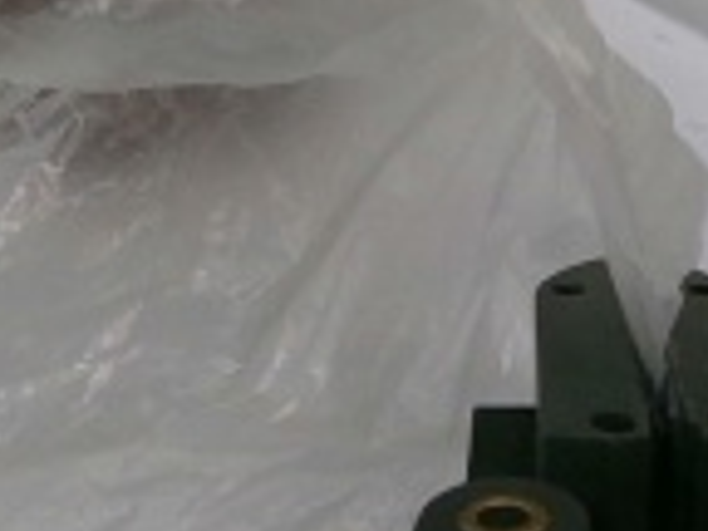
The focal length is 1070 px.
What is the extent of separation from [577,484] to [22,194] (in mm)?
126

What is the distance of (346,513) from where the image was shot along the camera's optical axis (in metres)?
0.127

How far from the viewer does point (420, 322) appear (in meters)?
0.146

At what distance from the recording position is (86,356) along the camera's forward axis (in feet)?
0.513

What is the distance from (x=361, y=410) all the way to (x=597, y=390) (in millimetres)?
59

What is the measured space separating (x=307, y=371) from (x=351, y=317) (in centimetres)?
1.0

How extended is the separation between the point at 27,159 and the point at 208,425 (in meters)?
0.064

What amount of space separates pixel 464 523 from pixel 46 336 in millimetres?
103

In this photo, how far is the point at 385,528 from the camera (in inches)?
4.88

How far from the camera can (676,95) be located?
0.170 metres

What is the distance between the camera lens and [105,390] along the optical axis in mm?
150

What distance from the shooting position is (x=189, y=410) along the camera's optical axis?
5.73 inches

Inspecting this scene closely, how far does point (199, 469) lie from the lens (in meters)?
0.137

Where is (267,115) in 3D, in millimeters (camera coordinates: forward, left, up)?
(177, 13, 24)

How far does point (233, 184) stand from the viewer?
0.173 m

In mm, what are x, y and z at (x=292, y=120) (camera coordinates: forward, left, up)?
(176, 9, 23)

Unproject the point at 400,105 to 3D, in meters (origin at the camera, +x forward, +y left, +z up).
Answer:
(0.169, -0.008, 0.025)
